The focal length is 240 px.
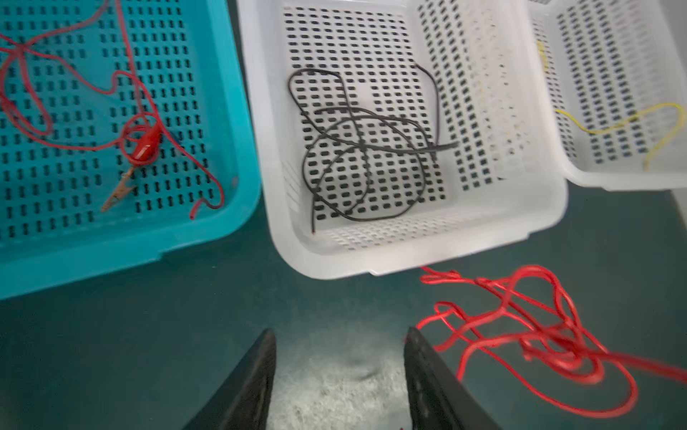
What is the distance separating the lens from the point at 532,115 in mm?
230

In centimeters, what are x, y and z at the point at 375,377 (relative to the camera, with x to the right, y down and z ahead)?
(3.8, 16.6, 25.0)

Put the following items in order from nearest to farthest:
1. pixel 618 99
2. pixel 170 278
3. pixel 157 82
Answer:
pixel 170 278, pixel 157 82, pixel 618 99

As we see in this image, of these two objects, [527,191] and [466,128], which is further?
[466,128]

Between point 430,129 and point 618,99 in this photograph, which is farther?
point 618,99

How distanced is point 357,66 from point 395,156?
12.1 centimetres

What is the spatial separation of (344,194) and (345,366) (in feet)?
0.551

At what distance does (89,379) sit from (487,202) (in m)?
0.399

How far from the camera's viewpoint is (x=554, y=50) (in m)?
0.406

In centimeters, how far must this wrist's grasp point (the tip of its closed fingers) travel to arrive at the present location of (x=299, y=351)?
17.0

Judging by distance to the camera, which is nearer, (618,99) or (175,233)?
(175,233)

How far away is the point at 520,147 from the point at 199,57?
0.348 meters

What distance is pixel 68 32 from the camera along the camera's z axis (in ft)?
0.774

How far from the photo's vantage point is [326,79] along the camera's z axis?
29.4cm

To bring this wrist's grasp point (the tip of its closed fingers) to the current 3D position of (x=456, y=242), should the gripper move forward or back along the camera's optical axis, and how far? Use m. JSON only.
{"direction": "forward", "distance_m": 0.088}

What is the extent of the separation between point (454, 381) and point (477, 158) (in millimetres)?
265

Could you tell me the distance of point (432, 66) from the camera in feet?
1.051

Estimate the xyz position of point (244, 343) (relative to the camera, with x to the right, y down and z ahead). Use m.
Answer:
(-0.089, 0.121, 0.228)

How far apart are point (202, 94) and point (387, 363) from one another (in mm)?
331

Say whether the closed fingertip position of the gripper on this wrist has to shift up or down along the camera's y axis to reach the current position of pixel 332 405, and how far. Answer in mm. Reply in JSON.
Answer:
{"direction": "down", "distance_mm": 131}

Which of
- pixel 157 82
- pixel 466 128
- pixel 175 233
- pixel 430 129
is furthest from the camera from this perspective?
pixel 430 129

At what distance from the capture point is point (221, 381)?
21.8 centimetres

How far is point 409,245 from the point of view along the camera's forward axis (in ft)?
0.566

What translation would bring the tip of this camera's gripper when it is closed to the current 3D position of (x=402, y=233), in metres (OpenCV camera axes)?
(0.053, -0.030, 0.107)

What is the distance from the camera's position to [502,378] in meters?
0.284

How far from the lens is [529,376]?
29.3cm

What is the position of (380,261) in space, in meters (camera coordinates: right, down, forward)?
(0.028, 0.035, 0.165)
